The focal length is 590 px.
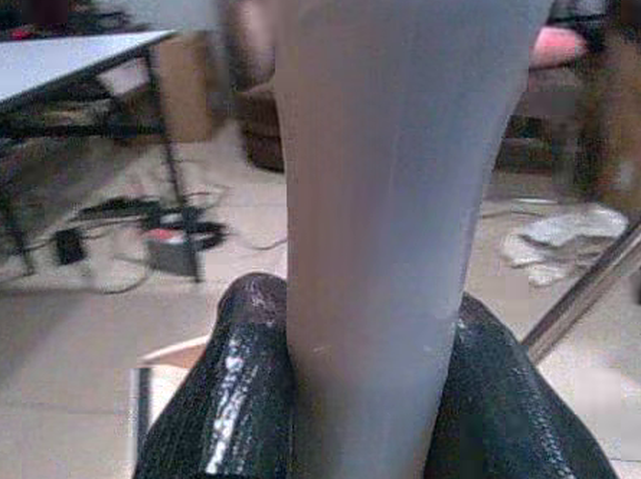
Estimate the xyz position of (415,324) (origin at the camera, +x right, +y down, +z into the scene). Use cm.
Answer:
(1.0, 0.9, 6.4)

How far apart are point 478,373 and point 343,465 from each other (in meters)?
0.021

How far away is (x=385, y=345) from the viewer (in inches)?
2.54

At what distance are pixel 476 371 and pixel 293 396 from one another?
24 millimetres

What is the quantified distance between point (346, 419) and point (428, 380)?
1.1 cm

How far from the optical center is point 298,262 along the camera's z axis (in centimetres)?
6.6

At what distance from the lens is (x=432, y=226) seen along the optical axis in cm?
5.9

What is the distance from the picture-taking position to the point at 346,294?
0.206 feet

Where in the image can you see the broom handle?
(392, 196)

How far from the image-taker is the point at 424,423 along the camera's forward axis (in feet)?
0.249

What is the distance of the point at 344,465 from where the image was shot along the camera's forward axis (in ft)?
0.244

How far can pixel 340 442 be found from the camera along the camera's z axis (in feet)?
0.236

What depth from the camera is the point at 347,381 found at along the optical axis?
0.221ft

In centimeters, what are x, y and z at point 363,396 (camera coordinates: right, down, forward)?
(0.5, 1.8, 6.8)

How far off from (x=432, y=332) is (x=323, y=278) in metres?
0.014
